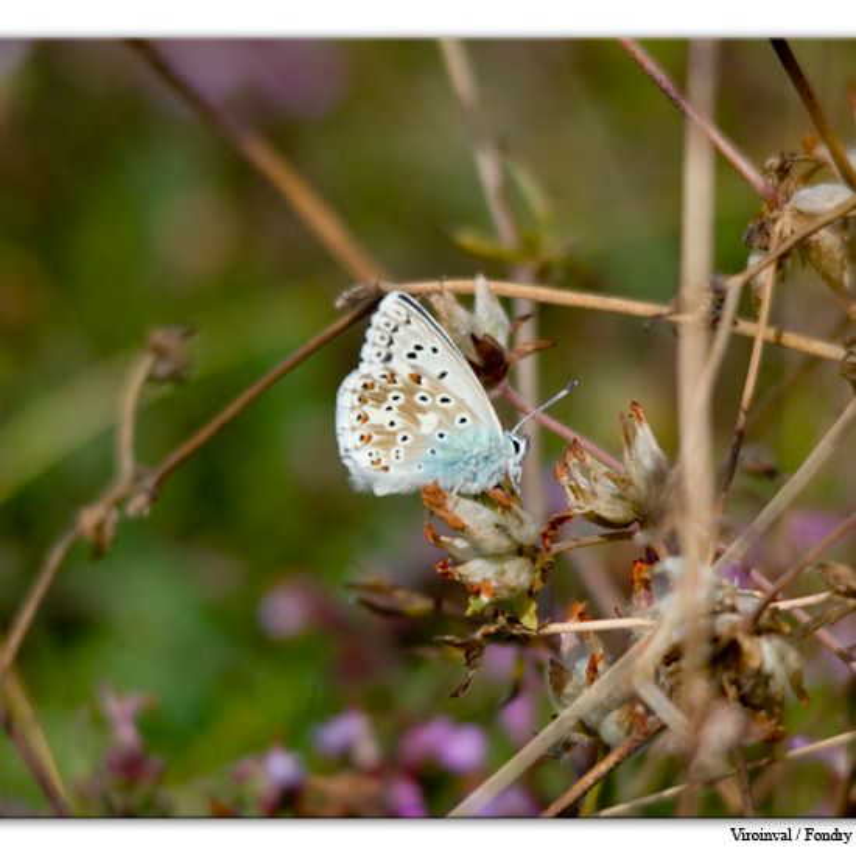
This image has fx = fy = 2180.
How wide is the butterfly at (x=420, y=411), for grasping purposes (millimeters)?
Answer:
16 mm
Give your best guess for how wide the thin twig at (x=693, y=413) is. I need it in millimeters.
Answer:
2 mm
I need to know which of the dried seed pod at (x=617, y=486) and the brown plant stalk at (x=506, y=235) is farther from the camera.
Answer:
The brown plant stalk
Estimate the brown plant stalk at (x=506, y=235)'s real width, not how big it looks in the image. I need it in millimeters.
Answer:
2 mm
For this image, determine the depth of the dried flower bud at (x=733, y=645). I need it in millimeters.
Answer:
154 mm
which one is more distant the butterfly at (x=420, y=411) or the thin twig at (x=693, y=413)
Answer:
The butterfly
